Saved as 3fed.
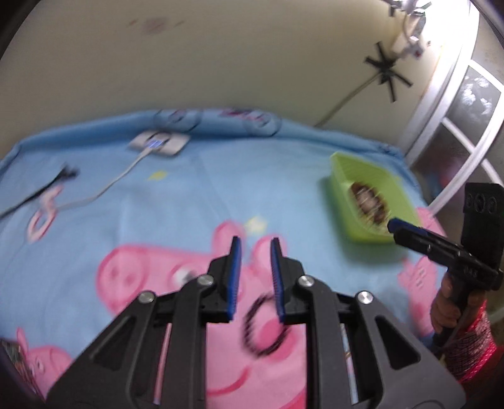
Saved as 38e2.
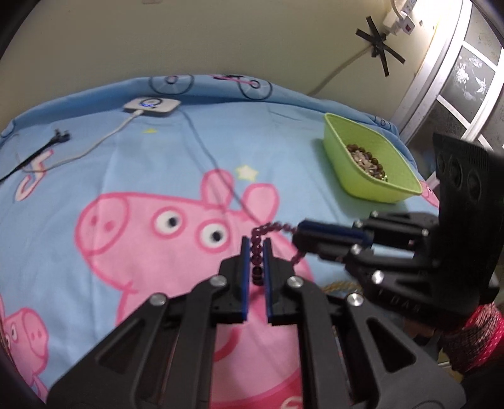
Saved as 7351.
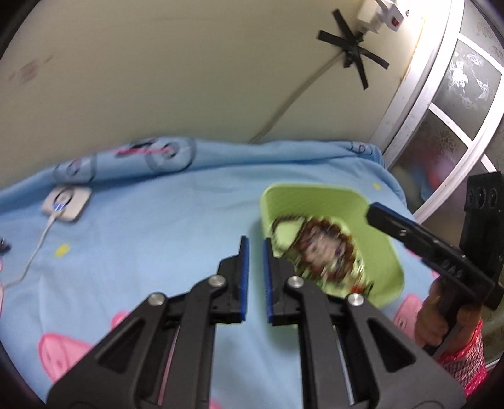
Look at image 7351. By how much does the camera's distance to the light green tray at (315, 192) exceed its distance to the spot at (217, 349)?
The gap is 11.2cm.
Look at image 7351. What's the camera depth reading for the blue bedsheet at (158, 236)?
Looks like 20.6cm.
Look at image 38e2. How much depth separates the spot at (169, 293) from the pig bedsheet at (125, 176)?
About 5.2cm further away.
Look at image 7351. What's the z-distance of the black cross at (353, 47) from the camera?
About 23.0cm from the camera.
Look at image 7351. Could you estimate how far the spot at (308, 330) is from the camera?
Maybe 5.1cm.
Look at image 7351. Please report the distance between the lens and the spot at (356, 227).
About 26.7cm.
